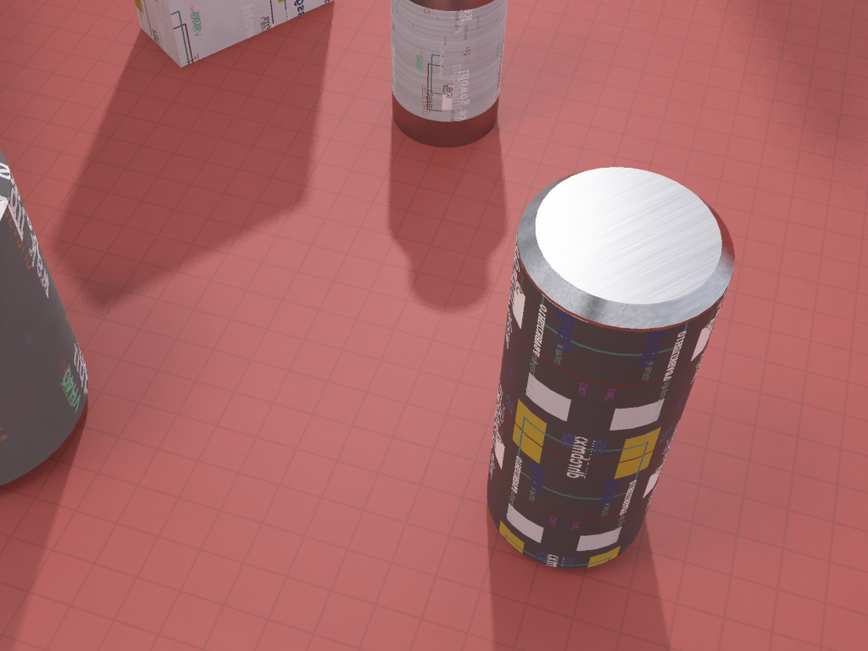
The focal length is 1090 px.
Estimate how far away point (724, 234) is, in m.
0.265
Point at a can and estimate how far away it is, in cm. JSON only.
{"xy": [599, 358], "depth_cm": 26.1}
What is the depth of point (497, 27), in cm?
43.7
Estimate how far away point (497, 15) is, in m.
0.433
